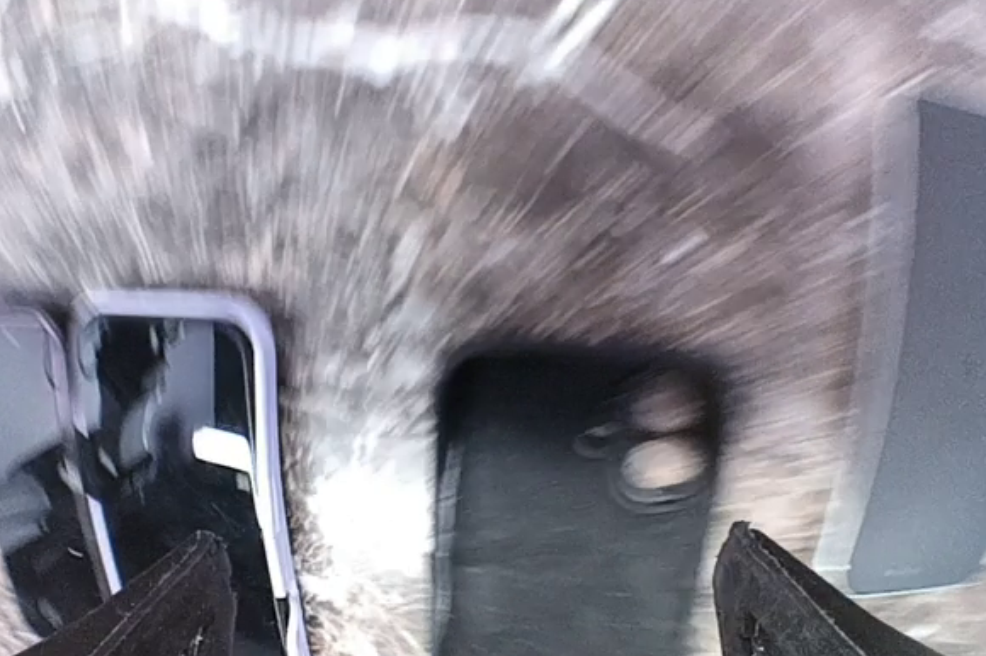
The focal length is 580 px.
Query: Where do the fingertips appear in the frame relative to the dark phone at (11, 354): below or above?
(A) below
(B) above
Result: A
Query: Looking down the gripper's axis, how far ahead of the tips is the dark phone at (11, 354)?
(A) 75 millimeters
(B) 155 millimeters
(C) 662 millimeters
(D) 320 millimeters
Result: A
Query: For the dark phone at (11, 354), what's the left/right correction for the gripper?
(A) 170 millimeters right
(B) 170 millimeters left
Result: B
